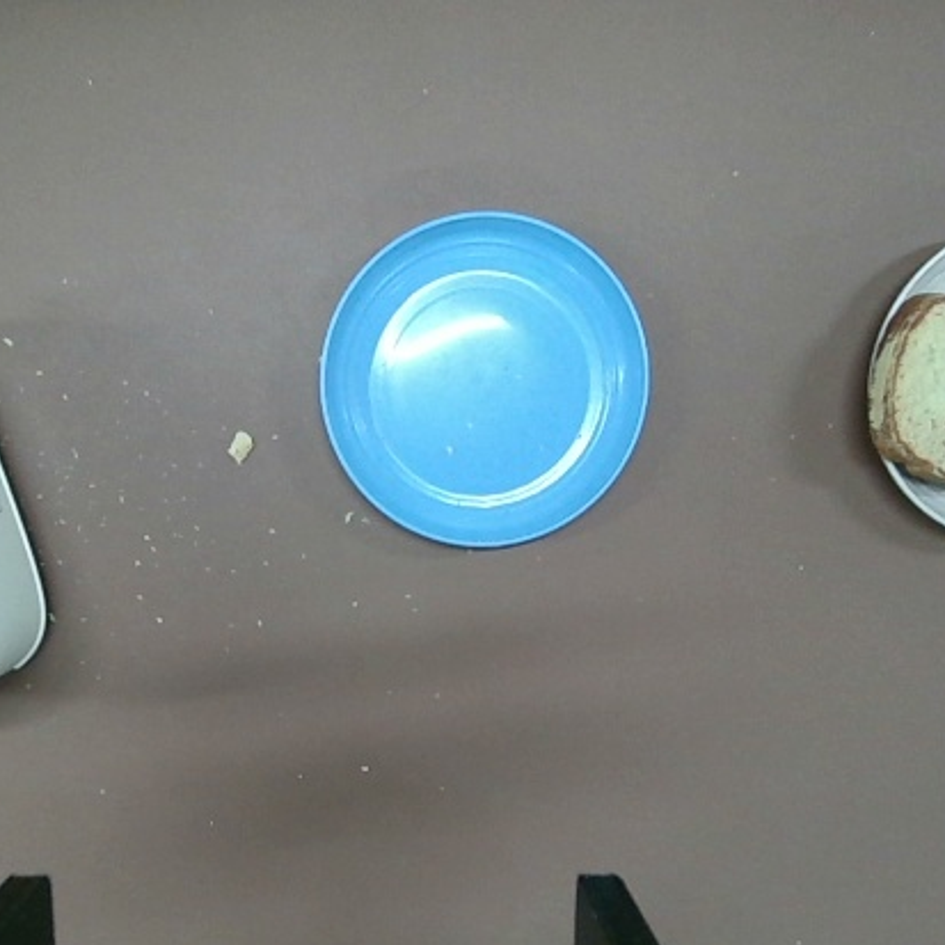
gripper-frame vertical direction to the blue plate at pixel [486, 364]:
up
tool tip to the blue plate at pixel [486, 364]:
42.8 cm
